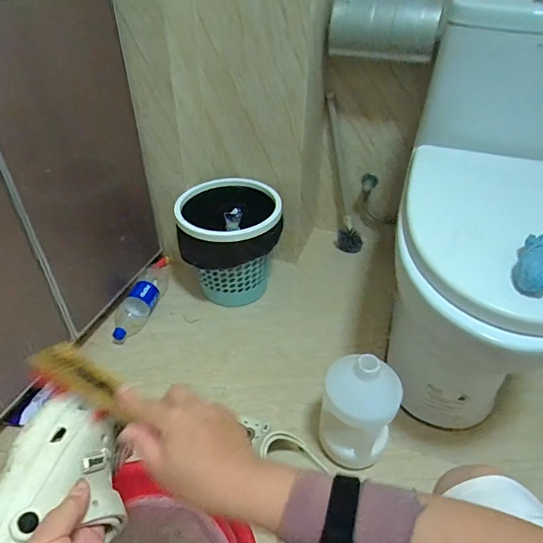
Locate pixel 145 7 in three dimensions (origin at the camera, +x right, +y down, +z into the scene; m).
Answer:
(-0.259, -0.541, 0.844)

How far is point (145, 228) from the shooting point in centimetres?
113.9

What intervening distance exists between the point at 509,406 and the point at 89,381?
2.692 ft

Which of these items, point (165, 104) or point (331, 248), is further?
point (331, 248)

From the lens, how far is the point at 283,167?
1.090 meters

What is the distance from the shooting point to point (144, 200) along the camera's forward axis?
1106 millimetres

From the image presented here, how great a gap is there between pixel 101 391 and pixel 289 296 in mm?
813

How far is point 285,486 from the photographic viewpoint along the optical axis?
12.62 inches

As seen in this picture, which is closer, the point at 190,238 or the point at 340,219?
the point at 190,238

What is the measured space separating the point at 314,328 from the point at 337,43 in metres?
0.699

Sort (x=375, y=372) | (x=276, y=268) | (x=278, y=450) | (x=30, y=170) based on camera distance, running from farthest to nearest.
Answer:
(x=276, y=268) > (x=30, y=170) > (x=278, y=450) > (x=375, y=372)

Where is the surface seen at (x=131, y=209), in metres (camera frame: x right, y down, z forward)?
(-0.366, -0.162, 1.074)

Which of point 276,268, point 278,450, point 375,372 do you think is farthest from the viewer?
point 276,268

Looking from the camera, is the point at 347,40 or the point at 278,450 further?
the point at 347,40

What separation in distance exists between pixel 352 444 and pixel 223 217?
0.676m

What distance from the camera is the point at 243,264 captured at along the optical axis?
1.047 m

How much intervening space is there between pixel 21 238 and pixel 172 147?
41.2 cm

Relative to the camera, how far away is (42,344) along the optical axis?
85.9cm

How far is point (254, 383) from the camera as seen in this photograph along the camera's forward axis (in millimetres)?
964

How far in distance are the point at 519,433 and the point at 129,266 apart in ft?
3.237

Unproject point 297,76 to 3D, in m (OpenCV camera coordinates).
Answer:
(0.059, -0.442, 0.933)

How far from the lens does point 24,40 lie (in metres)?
0.812

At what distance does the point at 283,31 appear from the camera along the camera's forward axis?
891 millimetres
